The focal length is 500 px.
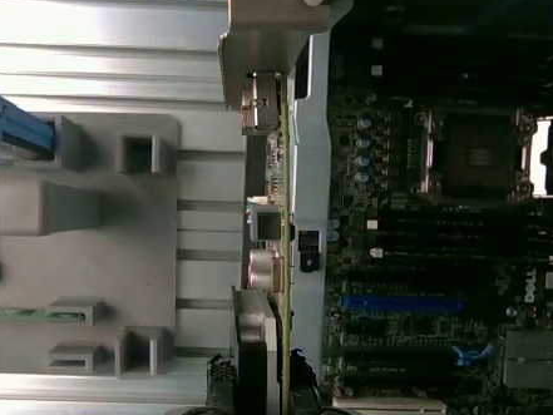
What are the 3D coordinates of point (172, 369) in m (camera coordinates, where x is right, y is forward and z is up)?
(-0.084, 0.387, -0.131)

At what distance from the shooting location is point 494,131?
0.40 metres

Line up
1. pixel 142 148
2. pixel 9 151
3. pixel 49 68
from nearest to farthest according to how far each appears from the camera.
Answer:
pixel 9 151 < pixel 142 148 < pixel 49 68

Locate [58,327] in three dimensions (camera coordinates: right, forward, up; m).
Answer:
(-0.173, 0.374, -0.095)

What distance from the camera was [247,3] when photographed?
0.12m

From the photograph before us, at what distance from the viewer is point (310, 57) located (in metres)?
0.25

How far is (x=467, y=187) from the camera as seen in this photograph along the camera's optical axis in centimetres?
39.4

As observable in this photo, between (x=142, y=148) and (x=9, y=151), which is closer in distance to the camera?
(x=9, y=151)

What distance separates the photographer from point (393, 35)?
38.6cm

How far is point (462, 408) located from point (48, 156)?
1.211ft

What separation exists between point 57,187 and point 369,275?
23.7cm

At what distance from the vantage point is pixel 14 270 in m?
0.37

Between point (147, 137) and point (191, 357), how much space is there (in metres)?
0.18

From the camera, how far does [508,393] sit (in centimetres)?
40.0

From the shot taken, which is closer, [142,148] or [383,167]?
[142,148]

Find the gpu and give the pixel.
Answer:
[265, 339]

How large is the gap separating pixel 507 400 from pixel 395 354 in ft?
0.33

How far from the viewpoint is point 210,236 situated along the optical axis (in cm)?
39.4
